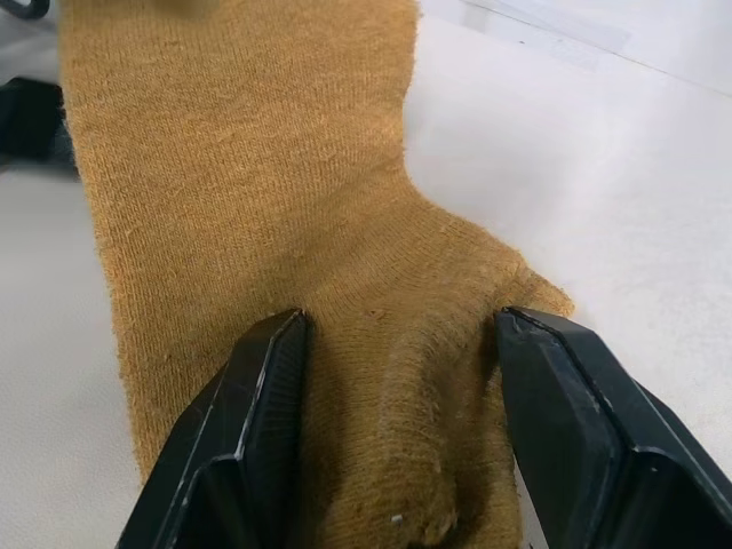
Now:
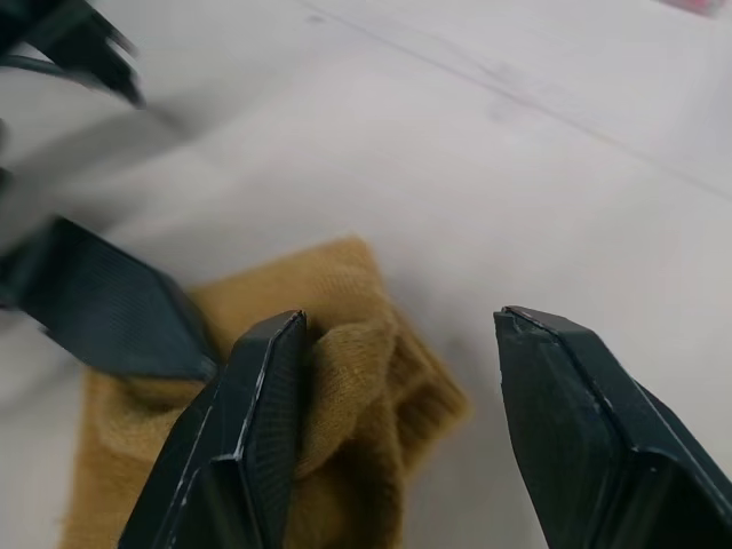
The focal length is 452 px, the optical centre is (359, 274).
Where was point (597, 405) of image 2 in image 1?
on the gripper
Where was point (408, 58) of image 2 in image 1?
out of view
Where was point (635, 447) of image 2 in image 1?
on the gripper
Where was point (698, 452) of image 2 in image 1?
on the gripper
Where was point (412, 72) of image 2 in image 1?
out of view
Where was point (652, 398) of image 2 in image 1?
on the gripper
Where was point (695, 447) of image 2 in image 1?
on the gripper
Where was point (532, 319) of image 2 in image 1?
on the gripper
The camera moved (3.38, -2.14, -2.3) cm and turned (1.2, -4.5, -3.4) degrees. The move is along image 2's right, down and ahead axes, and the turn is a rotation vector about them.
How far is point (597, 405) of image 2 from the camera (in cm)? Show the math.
Match in image 1: it moves with the camera, so can't triangulate
Depth by eye ~ 6.3 cm
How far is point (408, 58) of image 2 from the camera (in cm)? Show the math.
Match in image 1: out of view, so can't triangulate
Depth by eye ~ 24.5 cm
